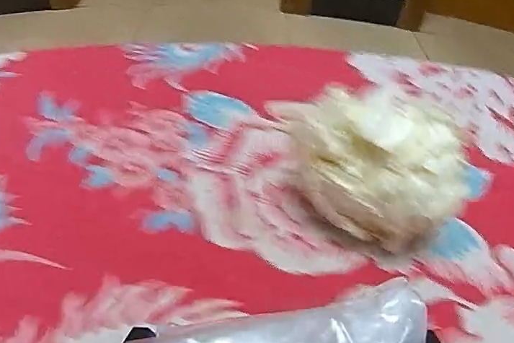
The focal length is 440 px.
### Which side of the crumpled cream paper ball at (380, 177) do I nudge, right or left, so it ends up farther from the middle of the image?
left

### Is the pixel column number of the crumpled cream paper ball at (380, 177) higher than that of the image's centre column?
yes

